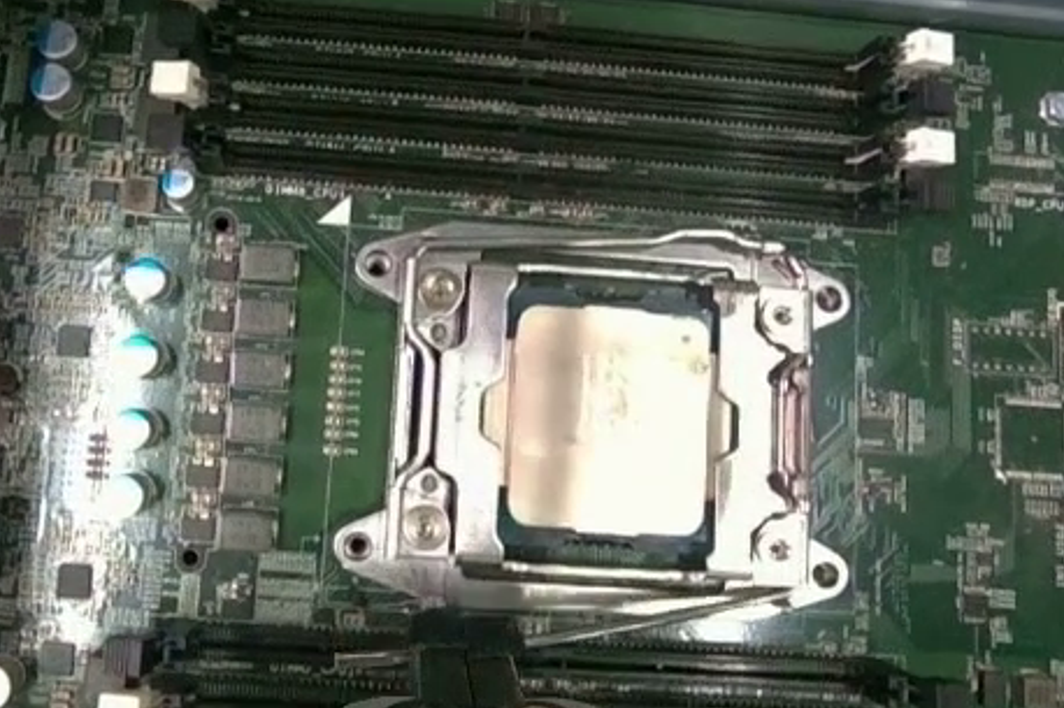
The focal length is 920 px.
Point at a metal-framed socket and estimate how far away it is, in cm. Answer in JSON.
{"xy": [421, 430], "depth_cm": 18.2}
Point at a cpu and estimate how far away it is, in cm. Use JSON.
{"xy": [607, 418], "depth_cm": 18.1}
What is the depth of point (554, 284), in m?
0.187
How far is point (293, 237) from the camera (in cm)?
19.0
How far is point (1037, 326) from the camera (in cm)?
19.7
